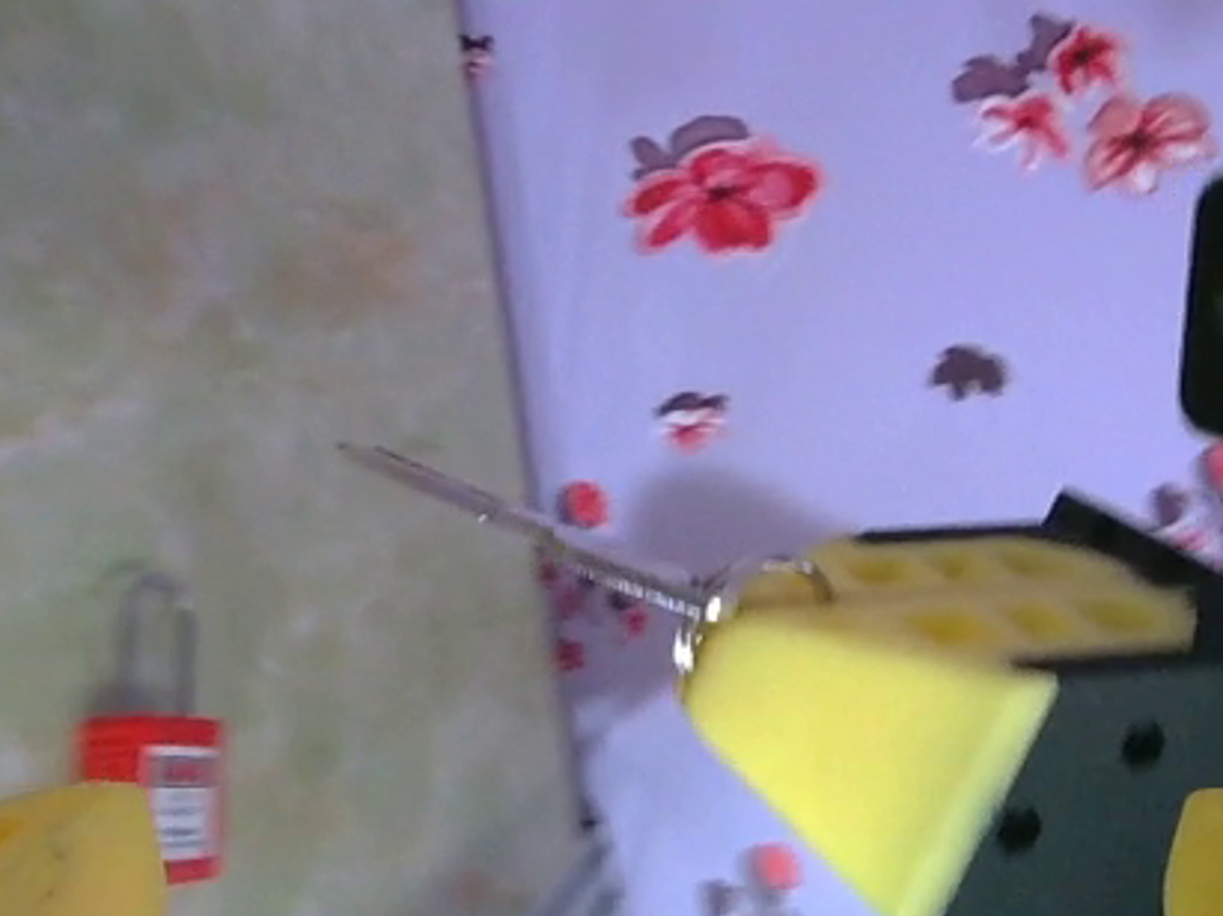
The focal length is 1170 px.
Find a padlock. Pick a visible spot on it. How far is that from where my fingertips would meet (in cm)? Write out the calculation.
Where the fingertips would meet: pixel (662, 772), depth ≈ 9.5 cm
Padlock: pixel (150, 736), depth ≈ 32.0 cm
Ahead = object depth - fingertip depth = 32.0 - 9.5 = 22.5 cm
Right of the fingertips ≈ -13.8 cm
Down from the fingertips ≈ 6.1 cm
Total distance = sqrt(ahead^2 + right^2 + down^2) = sqrt(22.5^2 + (-13.8)^2 + 6.1^2) = 27.1 cm
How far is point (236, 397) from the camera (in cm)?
41.7
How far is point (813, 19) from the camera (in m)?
0.70
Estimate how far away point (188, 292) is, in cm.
40.0
